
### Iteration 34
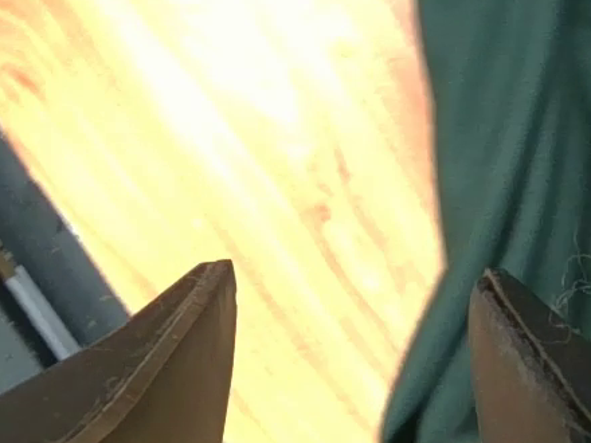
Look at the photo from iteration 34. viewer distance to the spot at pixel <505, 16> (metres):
0.23

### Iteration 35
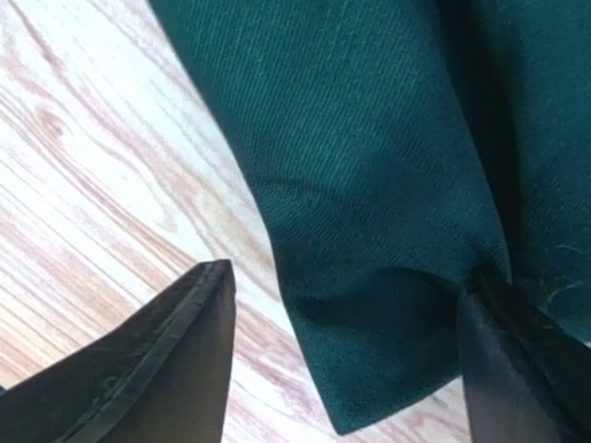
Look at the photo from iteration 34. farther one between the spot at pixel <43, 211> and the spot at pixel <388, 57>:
spot at pixel <43, 211>

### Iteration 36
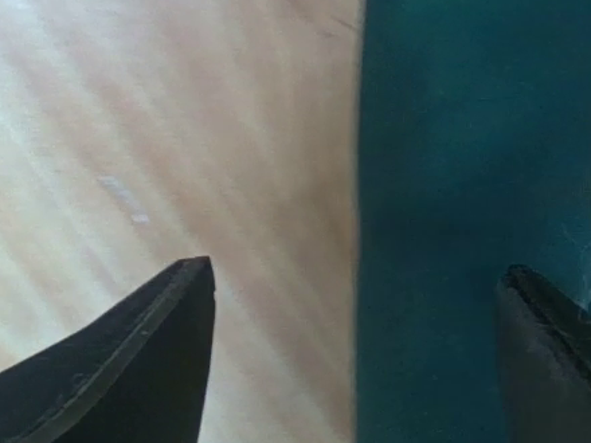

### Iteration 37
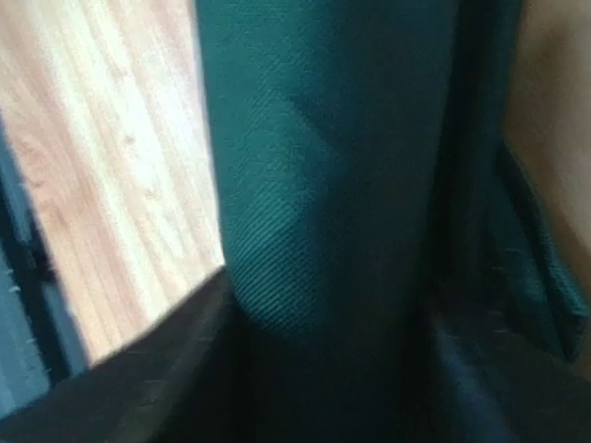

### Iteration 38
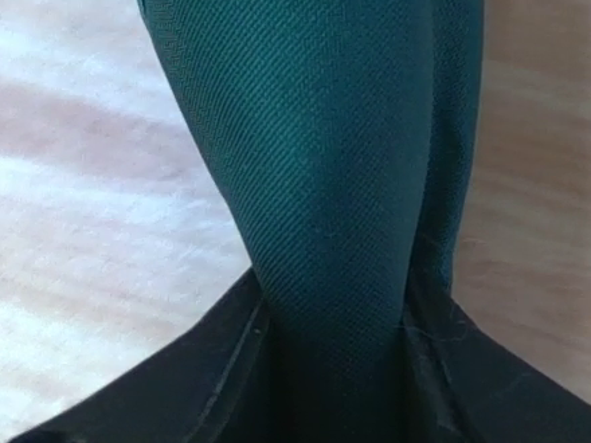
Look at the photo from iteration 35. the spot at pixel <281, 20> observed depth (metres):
0.13
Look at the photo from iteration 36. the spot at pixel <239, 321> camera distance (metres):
0.19
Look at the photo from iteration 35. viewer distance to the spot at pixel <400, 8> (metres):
0.13
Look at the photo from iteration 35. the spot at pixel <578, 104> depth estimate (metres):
0.13
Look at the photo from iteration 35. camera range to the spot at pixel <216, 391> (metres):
0.13
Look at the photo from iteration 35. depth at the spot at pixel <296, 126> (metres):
0.14
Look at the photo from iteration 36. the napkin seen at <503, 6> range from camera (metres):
0.17
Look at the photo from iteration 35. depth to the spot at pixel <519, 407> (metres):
0.10
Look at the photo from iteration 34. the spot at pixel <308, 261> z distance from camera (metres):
0.26
